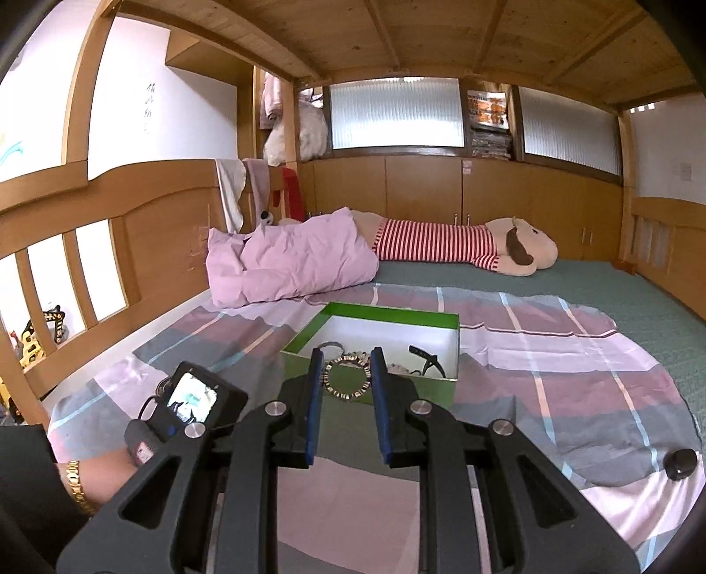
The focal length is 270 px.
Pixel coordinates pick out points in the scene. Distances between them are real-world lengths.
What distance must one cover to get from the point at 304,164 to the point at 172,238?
89.6 cm

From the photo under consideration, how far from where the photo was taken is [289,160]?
129.1 centimetres

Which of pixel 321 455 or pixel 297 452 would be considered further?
pixel 321 455

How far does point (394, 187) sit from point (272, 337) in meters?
0.999

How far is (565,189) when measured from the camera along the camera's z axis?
3.277 ft

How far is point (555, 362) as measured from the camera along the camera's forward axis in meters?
0.417

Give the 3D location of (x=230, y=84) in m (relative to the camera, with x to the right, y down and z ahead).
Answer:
(-1.261, -2.158, 2.093)

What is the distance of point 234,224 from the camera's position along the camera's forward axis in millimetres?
898

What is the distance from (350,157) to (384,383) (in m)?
1.369

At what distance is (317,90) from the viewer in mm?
1417

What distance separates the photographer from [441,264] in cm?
105.3

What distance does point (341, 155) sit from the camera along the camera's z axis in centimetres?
134.5

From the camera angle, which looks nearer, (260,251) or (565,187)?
(260,251)

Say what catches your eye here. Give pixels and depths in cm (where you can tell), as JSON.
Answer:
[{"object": "green box", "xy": [397, 315], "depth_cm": 54.4}, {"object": "ring-shaped bracelet", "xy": [345, 379]}, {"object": "pink pillow", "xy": [291, 260], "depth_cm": 79.2}, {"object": "striped plush toy", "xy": [464, 244], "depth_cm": 103.7}]

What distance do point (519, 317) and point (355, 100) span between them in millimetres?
1314

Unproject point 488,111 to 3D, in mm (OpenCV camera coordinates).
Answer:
(812, -1029, 1189)

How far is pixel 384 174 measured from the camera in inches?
49.69

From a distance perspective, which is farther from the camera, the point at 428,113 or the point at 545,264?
the point at 428,113
